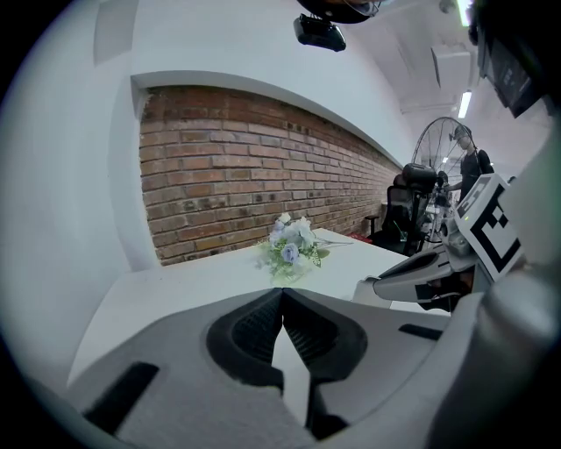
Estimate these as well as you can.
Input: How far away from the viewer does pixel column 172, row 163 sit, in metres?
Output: Around 0.411 m.
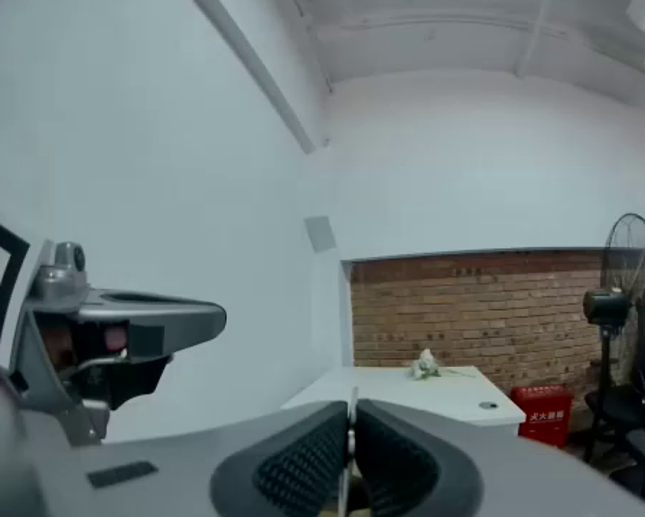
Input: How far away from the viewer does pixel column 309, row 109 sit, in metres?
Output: Around 1.371 m.
